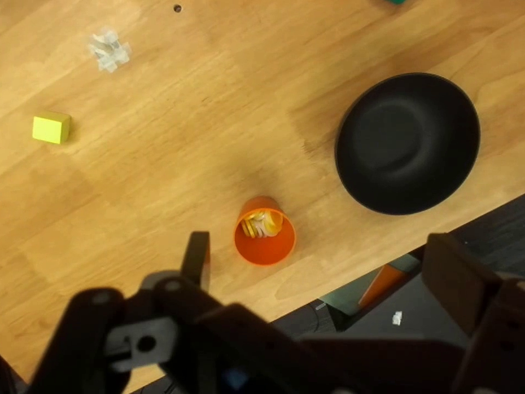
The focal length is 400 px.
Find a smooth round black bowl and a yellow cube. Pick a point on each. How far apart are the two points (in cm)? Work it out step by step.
Smooth round black bowl: pixel (407, 144), depth ≈ 54.1 cm
Yellow cube: pixel (52, 122), depth ≈ 50.0 cm
Gap across the image ≈ 45.9 cm
Depth gap = 54.1 - 50.0 = 4.1 cm
Straight-line distance = sqrt(gap across the image^2 + depth gap^2) = sqrt(45.9^2 + 4.1^2) = 46.1 cm
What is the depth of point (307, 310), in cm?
159.1
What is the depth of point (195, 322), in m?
0.10
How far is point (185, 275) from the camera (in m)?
0.12
